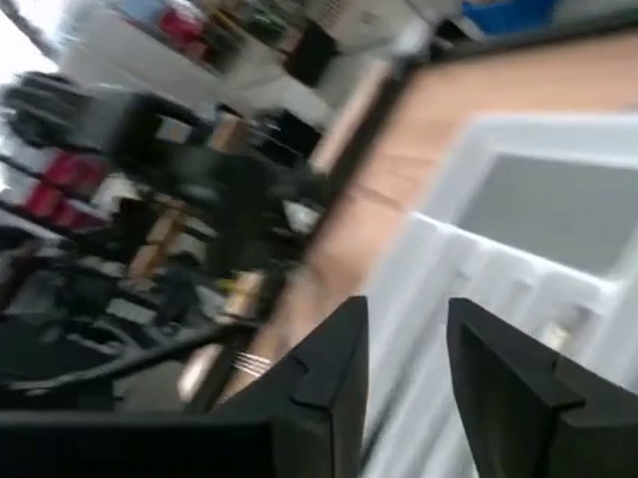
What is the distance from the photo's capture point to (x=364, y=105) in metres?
0.82

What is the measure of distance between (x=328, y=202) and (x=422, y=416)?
0.44 meters

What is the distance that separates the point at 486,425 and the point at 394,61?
2.681 ft

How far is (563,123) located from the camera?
37.1 cm

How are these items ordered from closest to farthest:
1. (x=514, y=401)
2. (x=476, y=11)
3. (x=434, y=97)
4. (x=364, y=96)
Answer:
(x=514, y=401) < (x=434, y=97) < (x=364, y=96) < (x=476, y=11)

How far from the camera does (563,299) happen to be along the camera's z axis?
0.32 meters

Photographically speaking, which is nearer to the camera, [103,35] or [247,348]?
[247,348]

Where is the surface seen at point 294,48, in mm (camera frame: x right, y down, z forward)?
(-196, -1598, 3891)

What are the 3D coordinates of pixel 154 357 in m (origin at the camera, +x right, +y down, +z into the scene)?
(-0.237, 0.173, 0.699)

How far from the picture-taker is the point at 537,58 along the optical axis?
0.51 m

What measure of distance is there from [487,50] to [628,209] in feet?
1.17

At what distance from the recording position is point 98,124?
17.44 inches

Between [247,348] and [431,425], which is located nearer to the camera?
[431,425]

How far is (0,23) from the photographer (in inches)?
161.60

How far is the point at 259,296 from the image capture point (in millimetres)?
758

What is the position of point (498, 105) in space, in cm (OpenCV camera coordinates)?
(21.4, -16.0, 52.5)

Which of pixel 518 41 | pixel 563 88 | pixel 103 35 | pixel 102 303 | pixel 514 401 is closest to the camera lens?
pixel 514 401

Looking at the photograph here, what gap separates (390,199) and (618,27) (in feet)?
1.06

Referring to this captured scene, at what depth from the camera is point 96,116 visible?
1.485ft

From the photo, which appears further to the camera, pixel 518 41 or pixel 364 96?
pixel 364 96

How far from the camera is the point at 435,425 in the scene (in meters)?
0.37

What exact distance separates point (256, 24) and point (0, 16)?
6.829ft

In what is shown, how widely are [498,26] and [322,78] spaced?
1870mm
